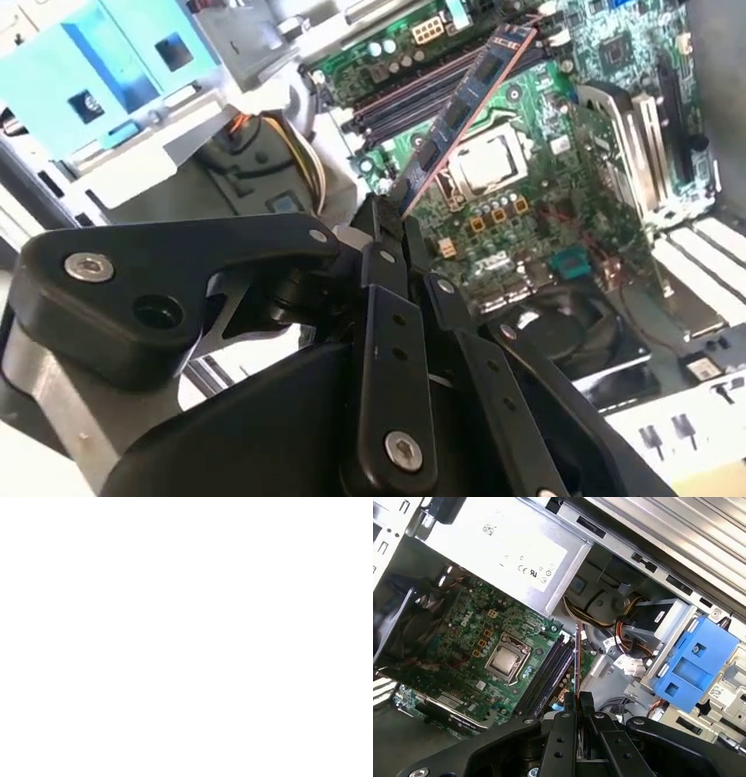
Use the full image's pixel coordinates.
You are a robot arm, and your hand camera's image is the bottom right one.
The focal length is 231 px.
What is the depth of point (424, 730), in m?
0.358
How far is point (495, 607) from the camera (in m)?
0.352
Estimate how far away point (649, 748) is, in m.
0.101
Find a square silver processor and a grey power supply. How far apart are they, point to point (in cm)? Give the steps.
Square silver processor: pixel (508, 659), depth ≈ 35.8 cm
Grey power supply: pixel (501, 544), depth ≈ 20.5 cm
Difference across the image ≈ 11.9 cm
Depth difference = 35.8 - 20.5 = 15.3 cm
Total distance = sqrt(difference across the image^2 + depth difference^2) = sqrt(11.9^2 + 15.3^2) = 19.4 cm
